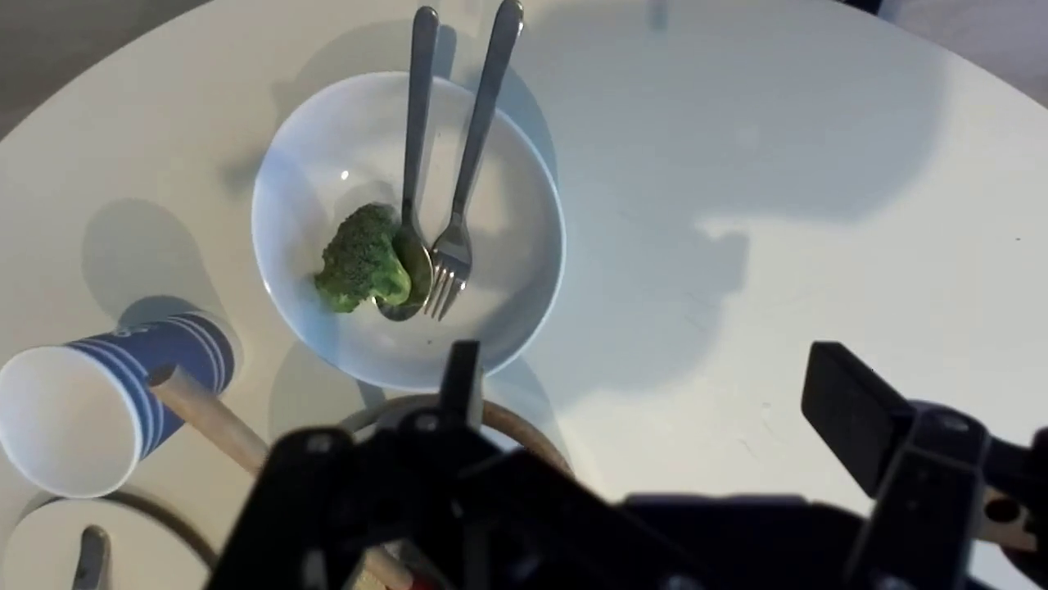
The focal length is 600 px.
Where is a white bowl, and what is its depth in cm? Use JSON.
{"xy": [332, 165], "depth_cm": 37.7}
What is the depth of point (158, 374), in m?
0.22
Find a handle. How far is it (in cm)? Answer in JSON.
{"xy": [508, 25], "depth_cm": 34.3}
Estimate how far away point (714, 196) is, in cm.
35.8
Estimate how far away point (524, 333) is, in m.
0.36
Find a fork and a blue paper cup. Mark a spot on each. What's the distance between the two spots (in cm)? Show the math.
Fork: at (453, 252), depth ≈ 37.9 cm
Blue paper cup: at (85, 420), depth ≈ 32.8 cm
Offset across the image ≈ 21.6 cm
Depth offset = 37.9 - 32.8 = 5.1 cm
Distance = √(offset across the image² + depth offset²) = √(21.6² + 5.1²) = 22.2 cm
